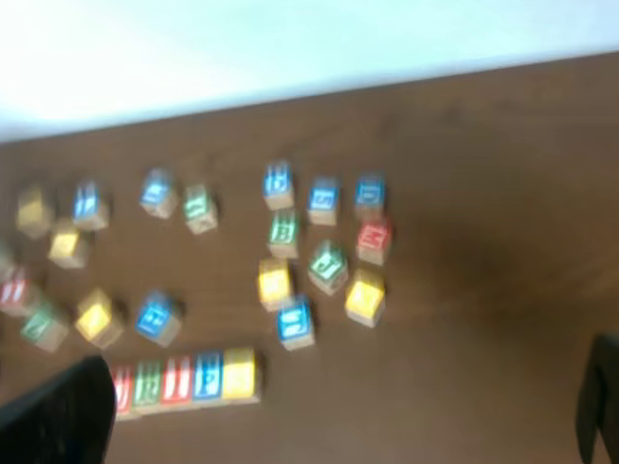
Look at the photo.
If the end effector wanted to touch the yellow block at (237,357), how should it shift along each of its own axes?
98 mm to the left; 241 mm down; 278 mm forward
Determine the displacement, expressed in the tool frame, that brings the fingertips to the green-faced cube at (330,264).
9 mm to the left; 180 mm down; 352 mm forward
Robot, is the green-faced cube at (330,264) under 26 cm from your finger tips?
no
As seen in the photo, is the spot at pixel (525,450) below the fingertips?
yes
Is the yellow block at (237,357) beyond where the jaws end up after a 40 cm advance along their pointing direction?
no
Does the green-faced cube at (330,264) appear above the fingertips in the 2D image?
yes
